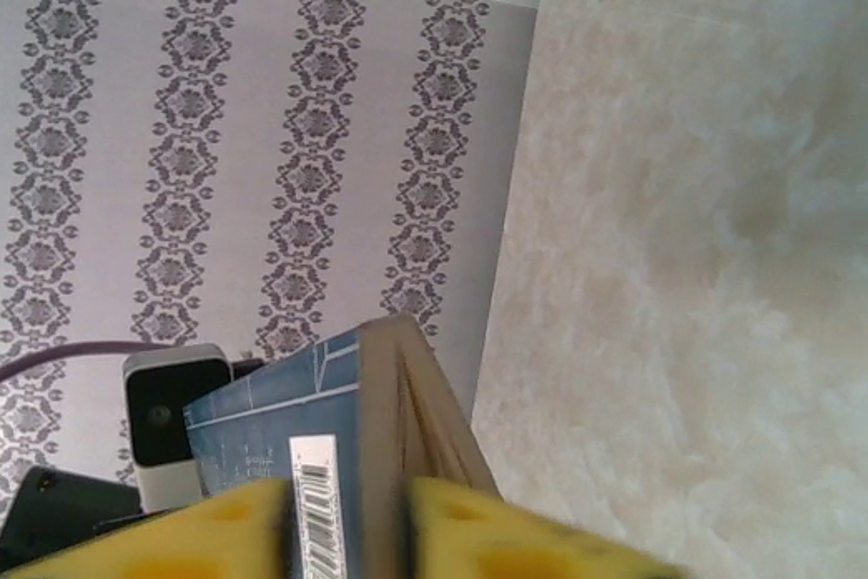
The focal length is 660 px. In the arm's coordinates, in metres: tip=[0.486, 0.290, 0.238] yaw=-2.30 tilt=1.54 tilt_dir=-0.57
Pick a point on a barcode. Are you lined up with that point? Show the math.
Barcode: pixel (315, 465)
Spot straight below the gripper: (350, 510)
Offset right in the image ≈ -0.008 m
Offset up in the image ≈ 0.014 m
Image right, in the arm's axes = (cos(yaw), sin(yaw)) = (cos(-2.30), sin(-2.30)) = (-0.666, -0.746)
Image up, in the arm's axes = (-sin(yaw), cos(yaw)) = (0.746, -0.666)
Move = offset right × image right + offset up × image up = -0.008 × (-0.666, -0.746) + 0.014 × (0.746, -0.666) = (0.016, -0.003) m
Target = tip + move = (0.486, 0.290) + (0.016, -0.003) = (0.502, 0.287) m
Distance to move = √(0.016² + (-0.003)²) = 0.016 m
Lined up (within 0.02 m)? 0.016 < 0.02, so yes
